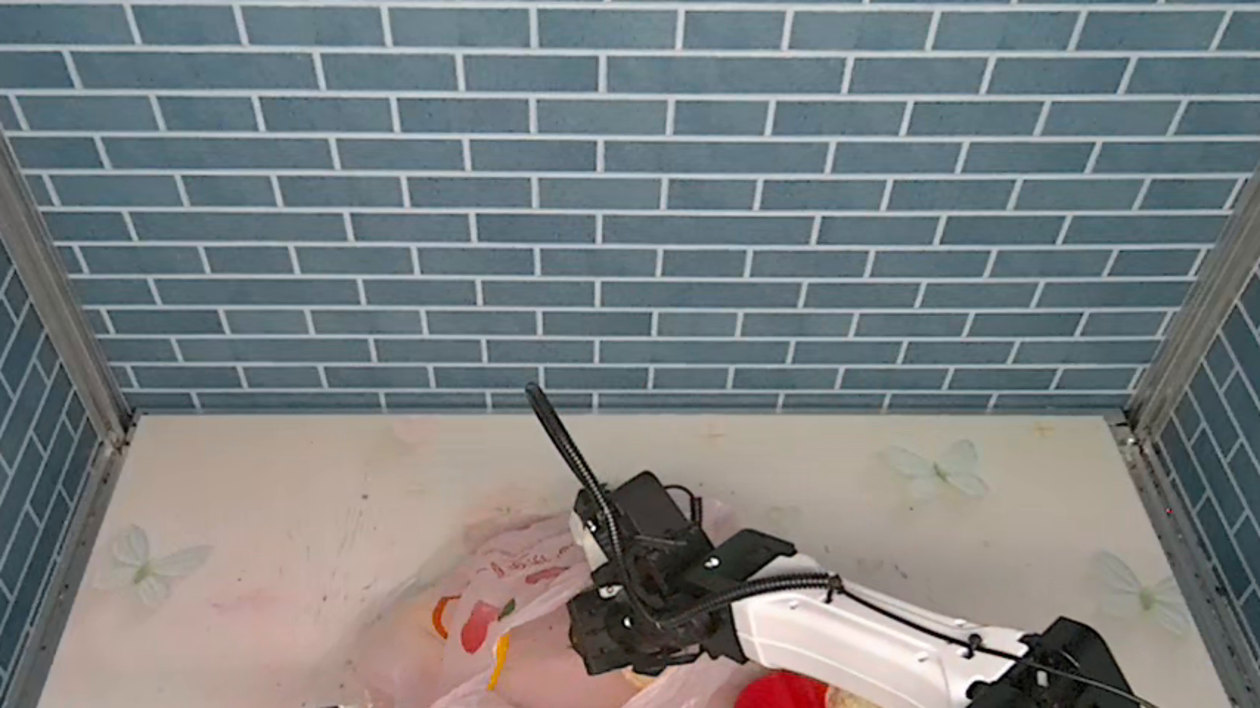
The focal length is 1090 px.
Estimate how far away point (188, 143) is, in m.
1.005
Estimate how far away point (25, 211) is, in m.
1.042
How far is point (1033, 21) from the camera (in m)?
0.924
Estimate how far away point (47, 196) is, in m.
1.052
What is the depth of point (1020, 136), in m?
1.005
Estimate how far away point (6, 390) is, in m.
1.059
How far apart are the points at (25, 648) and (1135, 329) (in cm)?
121.4
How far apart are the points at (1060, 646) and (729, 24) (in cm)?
61.5
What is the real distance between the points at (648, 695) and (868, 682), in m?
0.231
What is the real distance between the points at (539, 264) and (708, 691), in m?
0.502
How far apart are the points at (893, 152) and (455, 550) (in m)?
0.576
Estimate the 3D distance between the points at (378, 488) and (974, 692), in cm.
76.0
